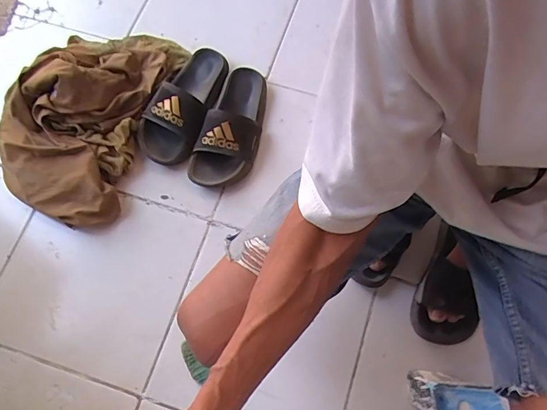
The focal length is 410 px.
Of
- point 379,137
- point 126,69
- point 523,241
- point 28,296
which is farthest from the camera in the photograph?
point 126,69

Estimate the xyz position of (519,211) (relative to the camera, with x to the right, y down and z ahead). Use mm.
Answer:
(243, 7, 409)

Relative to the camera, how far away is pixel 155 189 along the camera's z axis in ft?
2.509

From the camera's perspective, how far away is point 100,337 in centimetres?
66.5

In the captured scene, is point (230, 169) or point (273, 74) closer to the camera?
point (230, 169)

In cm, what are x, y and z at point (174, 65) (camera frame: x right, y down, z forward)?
(-19.8, -27.7, 83.8)

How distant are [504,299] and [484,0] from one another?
1.258 ft

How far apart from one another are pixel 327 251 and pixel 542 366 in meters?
0.277

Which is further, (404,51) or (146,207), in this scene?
(146,207)

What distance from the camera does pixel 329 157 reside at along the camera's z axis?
33.1cm

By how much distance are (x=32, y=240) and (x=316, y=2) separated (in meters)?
0.769

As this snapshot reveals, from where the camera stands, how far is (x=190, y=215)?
2.491 feet

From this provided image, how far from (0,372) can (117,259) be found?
0.257 m

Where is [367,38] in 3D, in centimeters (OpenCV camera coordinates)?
(5.6, -9.8, 25.2)

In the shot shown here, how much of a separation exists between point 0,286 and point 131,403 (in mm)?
313

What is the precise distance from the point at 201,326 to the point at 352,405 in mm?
350

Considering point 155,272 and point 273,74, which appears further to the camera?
point 273,74

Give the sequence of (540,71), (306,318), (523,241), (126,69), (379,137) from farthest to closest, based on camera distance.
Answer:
(126,69)
(523,241)
(306,318)
(379,137)
(540,71)

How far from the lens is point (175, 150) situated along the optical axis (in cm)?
76.1

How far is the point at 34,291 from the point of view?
0.688 m

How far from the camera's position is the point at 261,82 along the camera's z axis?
826mm

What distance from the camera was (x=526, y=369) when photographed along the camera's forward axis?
434mm

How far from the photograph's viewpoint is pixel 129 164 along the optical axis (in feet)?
2.484
